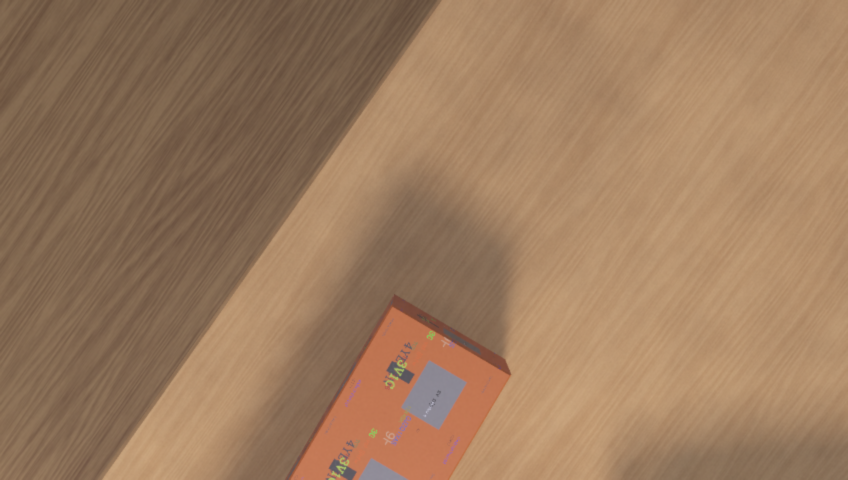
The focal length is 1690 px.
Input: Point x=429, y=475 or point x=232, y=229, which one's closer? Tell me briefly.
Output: Of point x=232, y=229 and point x=429, y=475, nearest the camera position is point x=429, y=475.
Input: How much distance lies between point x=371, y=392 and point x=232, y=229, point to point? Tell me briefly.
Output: Point x=232, y=229 lies at a distance from point x=371, y=392 of about 944 millimeters.
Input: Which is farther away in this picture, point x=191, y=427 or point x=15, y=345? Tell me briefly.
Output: For point x=191, y=427 versus point x=15, y=345, the deeper object is point x=15, y=345.
